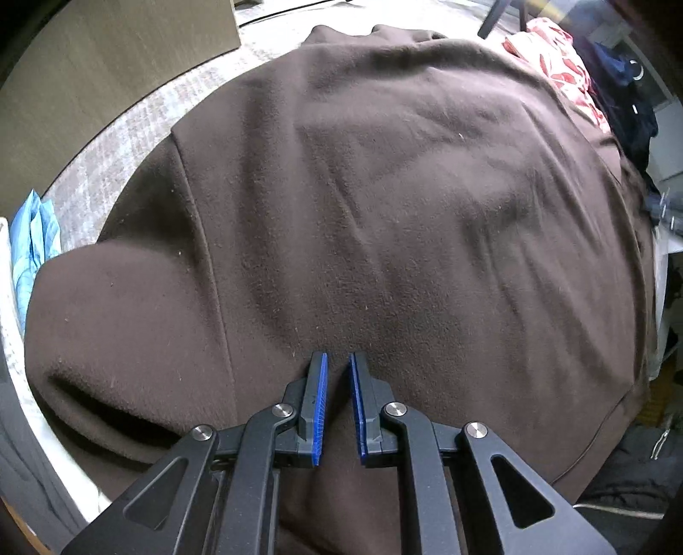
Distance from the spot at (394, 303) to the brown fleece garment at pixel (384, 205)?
44 mm
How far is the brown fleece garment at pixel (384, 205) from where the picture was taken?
114 mm
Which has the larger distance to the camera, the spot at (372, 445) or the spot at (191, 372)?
the spot at (191, 372)
